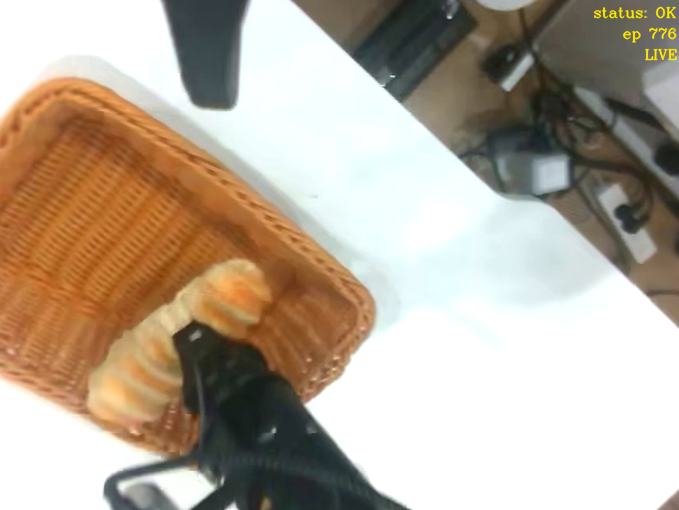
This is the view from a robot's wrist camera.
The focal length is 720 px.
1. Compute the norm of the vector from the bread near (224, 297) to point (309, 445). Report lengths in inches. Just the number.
6.1
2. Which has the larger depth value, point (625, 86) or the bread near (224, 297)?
point (625, 86)
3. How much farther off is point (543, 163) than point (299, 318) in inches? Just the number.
45.0
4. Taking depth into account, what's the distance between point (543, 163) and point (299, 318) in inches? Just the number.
50.8
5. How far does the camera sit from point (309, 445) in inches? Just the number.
15.8
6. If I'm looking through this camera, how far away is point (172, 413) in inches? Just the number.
23.1
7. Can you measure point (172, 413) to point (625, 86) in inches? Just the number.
42.4
